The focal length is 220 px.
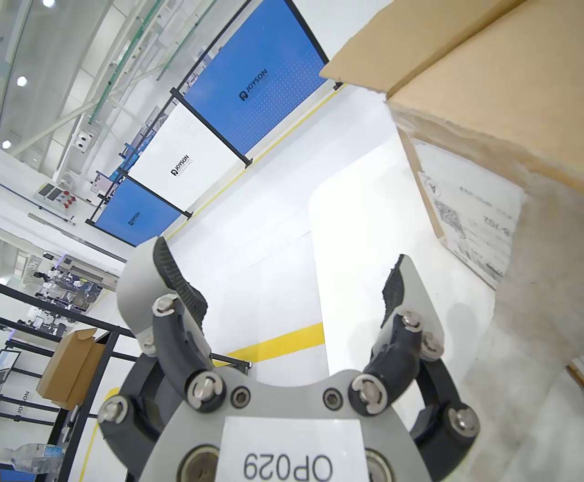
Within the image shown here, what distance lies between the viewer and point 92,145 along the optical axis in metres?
7.255

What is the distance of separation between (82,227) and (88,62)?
249.15 inches

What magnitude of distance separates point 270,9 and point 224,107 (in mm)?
1005

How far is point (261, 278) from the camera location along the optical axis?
4.949 ft

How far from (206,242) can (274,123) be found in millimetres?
1650

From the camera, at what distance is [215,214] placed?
2.821 m

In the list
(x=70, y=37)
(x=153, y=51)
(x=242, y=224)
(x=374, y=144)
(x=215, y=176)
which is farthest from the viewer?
(x=153, y=51)

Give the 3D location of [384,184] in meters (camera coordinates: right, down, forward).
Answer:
(0.150, -0.094, 0.323)

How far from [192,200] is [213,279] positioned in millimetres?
1956

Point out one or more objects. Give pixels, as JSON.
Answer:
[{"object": "white label", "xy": [469, 219]}]

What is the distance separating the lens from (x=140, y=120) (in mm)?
8140

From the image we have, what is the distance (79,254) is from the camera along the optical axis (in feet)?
11.352

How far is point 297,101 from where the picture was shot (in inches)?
96.15

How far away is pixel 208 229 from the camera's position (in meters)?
2.668

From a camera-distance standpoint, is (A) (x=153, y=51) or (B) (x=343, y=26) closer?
(B) (x=343, y=26)

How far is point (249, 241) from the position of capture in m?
1.881

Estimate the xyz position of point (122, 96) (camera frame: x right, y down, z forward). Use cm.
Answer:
(-581.7, -541.4, 737.0)

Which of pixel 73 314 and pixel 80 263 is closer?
pixel 73 314
